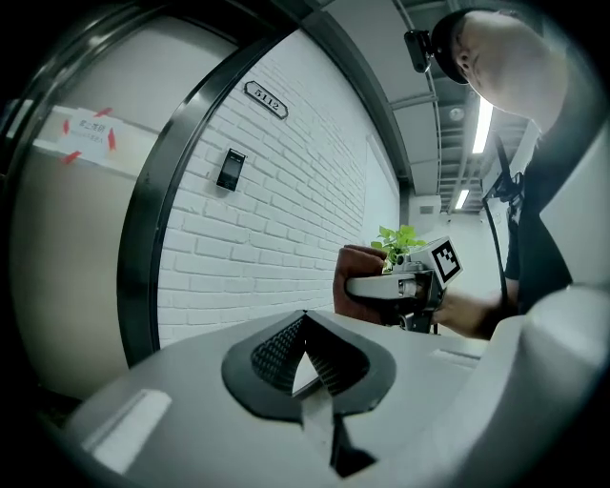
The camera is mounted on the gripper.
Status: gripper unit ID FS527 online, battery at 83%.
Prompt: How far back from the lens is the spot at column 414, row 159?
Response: 216 centimetres.

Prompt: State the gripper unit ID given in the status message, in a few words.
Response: FS527

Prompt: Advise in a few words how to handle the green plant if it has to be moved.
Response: Gently, without crushing the leaves.

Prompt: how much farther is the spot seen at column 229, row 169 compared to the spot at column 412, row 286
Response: 27 centimetres.

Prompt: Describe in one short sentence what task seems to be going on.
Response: A person in a hallway seems to be using a hand-held gripper to hold a brown object.

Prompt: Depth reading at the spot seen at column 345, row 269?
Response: 20 centimetres.

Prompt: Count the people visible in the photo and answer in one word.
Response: One

